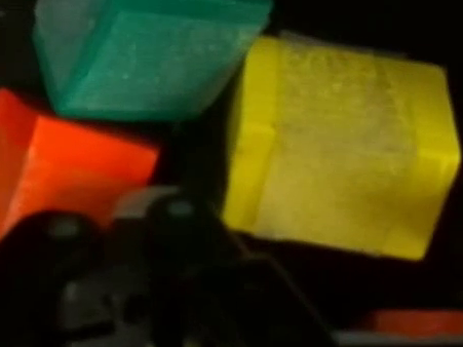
(1) I need the width of the yellow block seen at (346, 145). Measure in centimeters. Say it as you would aloud.
Solution: four centimetres
(2) Find the depth of the green block seen at (156, 16). Measure in centimeters. Say it as you would aloud.
Solution: twelve centimetres
